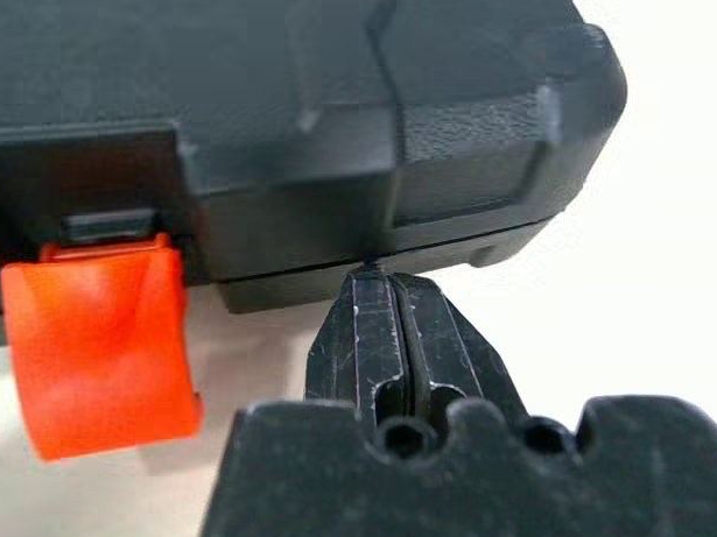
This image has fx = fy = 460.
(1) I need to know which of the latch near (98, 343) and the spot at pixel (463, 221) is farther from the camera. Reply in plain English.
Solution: In this photo, of the latch near (98, 343) and the spot at pixel (463, 221), the more distant one is the spot at pixel (463, 221).
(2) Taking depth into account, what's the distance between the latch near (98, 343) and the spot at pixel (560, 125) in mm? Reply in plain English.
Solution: The straight-line distance between the latch near (98, 343) and the spot at pixel (560, 125) is 89 millimeters.
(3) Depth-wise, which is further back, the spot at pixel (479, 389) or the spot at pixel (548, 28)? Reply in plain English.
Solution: Of the spot at pixel (479, 389) and the spot at pixel (548, 28), the more distant from the viewpoint is the spot at pixel (548, 28).
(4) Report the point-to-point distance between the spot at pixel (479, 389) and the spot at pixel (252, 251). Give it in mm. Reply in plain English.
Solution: The spot at pixel (479, 389) and the spot at pixel (252, 251) are 49 millimeters apart.
